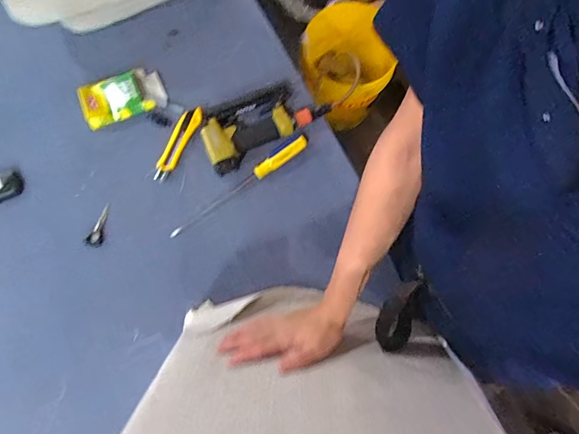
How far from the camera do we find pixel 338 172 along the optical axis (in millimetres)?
776

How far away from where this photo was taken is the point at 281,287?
69.5 centimetres

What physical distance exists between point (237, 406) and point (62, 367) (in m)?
0.38

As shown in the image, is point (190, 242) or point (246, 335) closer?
point (246, 335)

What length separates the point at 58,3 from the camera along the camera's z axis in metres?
0.73

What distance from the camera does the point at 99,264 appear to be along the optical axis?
28.36 inches

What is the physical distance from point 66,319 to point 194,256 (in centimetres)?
24.6

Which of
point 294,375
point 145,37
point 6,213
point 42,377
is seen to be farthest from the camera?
point 145,37

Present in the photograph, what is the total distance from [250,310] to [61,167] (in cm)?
45.6

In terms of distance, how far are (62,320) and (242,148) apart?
452mm

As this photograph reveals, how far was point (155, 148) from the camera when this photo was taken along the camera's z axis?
2.554 ft

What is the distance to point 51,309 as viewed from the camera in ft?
2.29

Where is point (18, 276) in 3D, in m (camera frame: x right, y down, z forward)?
(-0.502, 0.110, 0.719)

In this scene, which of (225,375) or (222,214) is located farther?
(222,214)

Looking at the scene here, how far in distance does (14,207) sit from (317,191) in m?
0.58

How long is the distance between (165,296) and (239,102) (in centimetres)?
40.5

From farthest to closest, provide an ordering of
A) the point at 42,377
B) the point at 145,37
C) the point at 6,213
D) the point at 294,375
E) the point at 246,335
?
1. the point at 145,37
2. the point at 6,213
3. the point at 42,377
4. the point at 246,335
5. the point at 294,375

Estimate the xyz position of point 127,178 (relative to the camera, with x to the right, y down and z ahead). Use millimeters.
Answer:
(-315, -74, 755)

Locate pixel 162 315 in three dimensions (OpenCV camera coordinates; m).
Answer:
(-0.230, 0.177, 0.697)

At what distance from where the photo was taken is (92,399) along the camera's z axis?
65.3 cm

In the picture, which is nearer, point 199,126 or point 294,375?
point 294,375

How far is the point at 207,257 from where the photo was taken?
723 millimetres

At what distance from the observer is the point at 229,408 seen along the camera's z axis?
0.47 m
